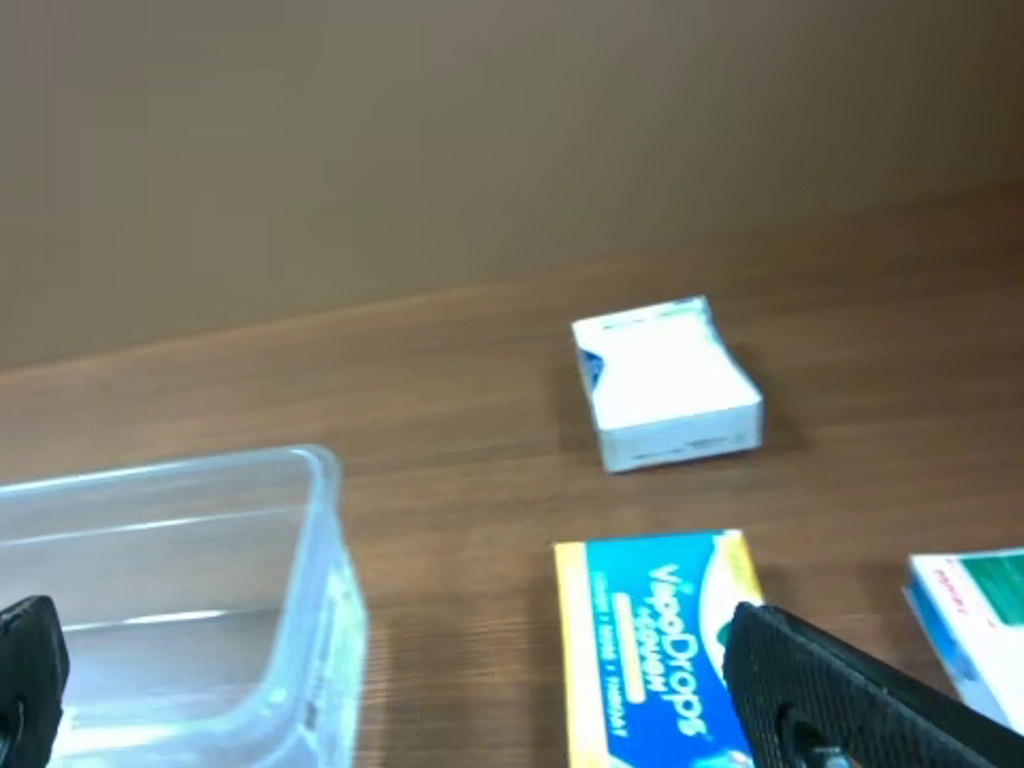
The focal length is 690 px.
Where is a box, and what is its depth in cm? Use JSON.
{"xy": [673, 397], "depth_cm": 36.8}
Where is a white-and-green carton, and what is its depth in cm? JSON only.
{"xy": [1005, 604], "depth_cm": 25.1}
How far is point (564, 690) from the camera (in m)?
0.291
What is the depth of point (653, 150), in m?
0.537
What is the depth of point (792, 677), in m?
0.081
